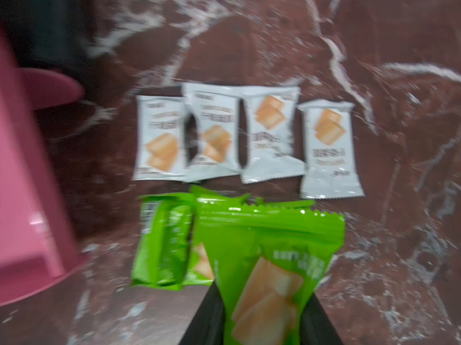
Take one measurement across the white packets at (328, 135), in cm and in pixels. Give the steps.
Actual span ≈ 8.6 cm
Edges: (326, 100), (332, 198)
Span in the image = √((332 − 326)² + (198 − 100)²) = 98 px
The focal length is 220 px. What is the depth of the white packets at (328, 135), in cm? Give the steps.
Distance = focal length × actual span ÷ span in the image = 220 × 8.6 ÷ 98 = 19.3 cm
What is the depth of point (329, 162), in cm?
20.1
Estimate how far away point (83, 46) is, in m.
0.198
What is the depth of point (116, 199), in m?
0.201
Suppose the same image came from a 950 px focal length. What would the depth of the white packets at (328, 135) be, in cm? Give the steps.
Distance = focal length × actual span ÷ span in the image = 950 × 8.6 ÷ 98 = 83.4 cm
